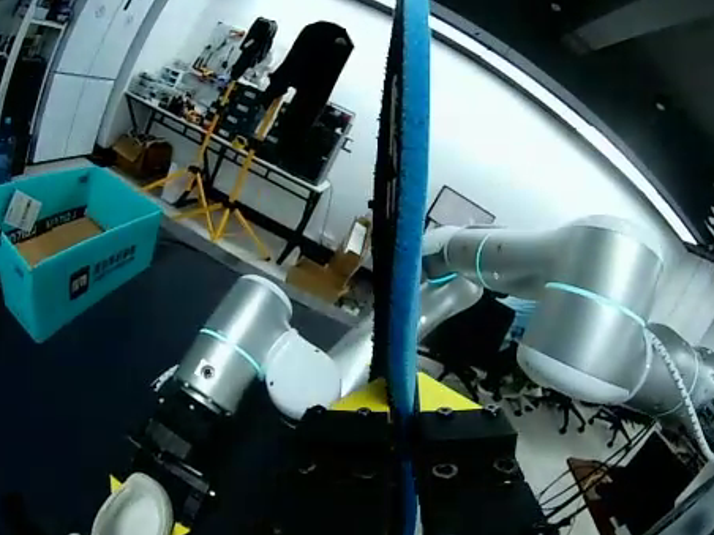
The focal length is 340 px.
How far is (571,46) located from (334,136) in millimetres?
2351

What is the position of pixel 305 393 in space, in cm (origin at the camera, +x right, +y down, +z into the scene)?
(-6.7, 15.6, 39.3)

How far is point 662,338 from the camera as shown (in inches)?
10.55

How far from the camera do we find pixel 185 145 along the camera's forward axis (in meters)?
3.070

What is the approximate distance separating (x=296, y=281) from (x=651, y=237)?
7.483ft

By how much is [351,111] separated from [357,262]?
147.4 centimetres

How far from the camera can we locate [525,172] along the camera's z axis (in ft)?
9.717

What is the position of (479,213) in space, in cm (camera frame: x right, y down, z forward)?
(117.7, -51.7, 304.5)

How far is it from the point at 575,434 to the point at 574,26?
3783mm

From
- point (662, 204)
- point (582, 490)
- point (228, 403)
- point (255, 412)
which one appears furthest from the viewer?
point (662, 204)

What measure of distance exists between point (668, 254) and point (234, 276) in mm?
5077

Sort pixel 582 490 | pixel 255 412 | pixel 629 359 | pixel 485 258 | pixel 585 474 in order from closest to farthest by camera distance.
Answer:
pixel 629 359
pixel 485 258
pixel 255 412
pixel 582 490
pixel 585 474

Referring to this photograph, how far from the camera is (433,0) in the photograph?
2192 mm

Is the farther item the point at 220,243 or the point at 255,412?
the point at 220,243

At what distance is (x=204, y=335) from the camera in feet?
1.288

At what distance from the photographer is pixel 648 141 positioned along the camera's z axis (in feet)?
7.758

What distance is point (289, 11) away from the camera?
2574mm

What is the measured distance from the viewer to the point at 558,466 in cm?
188.7

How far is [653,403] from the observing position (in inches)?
10.01

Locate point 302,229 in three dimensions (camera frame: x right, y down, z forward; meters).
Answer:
(-0.516, -0.349, 3.102)

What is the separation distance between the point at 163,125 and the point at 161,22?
114.8 centimetres
